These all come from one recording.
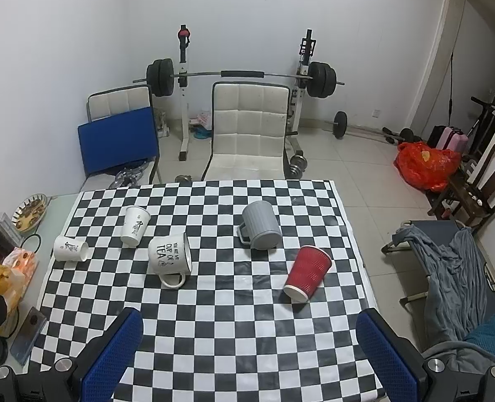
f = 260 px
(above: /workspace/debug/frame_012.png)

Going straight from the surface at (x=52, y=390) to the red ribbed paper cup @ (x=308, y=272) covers 0.55 meters.
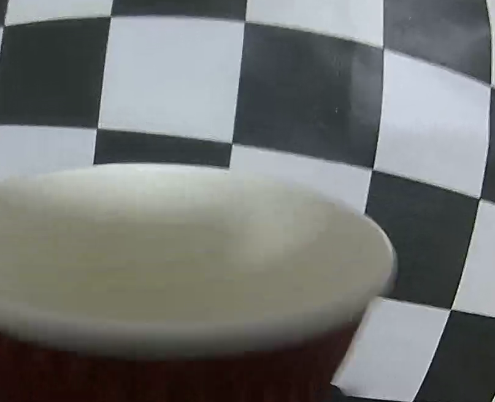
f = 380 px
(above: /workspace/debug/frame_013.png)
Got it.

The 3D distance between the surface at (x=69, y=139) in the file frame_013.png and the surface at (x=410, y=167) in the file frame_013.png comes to 0.11 meters.
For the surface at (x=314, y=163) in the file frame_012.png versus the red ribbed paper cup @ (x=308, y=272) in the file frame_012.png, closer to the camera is the red ribbed paper cup @ (x=308, y=272) in the file frame_012.png.
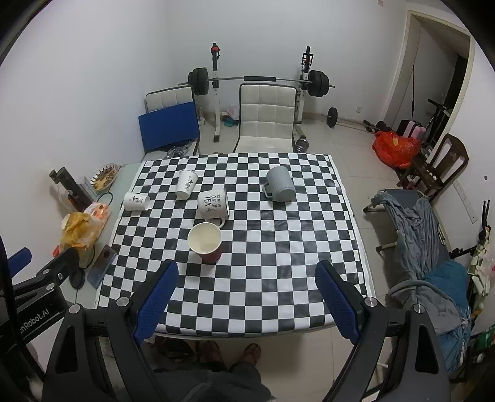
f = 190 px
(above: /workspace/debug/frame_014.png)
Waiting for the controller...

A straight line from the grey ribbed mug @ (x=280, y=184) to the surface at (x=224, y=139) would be 1.70 meters long.
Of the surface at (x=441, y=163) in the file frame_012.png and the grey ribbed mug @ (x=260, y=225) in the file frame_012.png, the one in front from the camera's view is the grey ribbed mug @ (x=260, y=225) in the file frame_012.png.
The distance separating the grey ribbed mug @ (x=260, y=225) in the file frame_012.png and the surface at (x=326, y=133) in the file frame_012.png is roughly 2.33 meters.
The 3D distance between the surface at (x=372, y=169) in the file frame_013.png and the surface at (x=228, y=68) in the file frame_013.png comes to 0.05 meters.
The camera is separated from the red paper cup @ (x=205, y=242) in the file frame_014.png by 0.48 meters.
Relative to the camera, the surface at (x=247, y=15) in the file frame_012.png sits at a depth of 1.80 meters.
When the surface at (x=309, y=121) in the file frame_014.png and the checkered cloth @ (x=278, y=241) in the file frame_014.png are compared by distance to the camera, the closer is the checkered cloth @ (x=278, y=241) in the file frame_014.png.
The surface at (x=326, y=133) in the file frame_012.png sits 2.66 meters from the camera.
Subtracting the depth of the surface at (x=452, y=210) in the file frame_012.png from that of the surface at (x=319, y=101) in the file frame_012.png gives 0.61 meters.
